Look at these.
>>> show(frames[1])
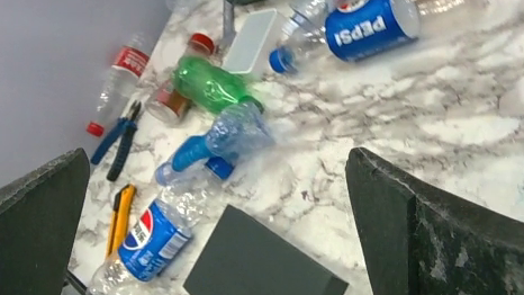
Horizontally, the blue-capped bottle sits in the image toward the right.
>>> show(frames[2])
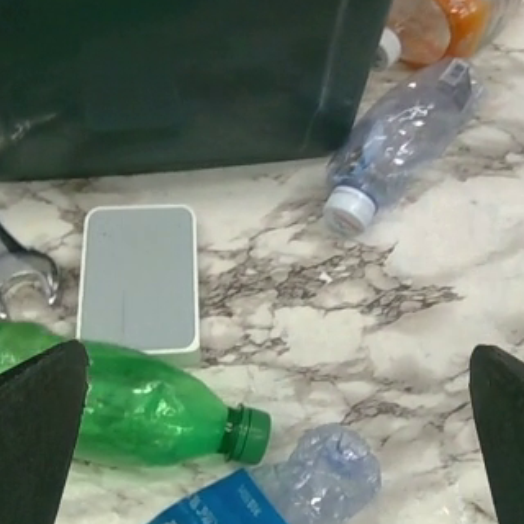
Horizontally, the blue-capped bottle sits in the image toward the right.
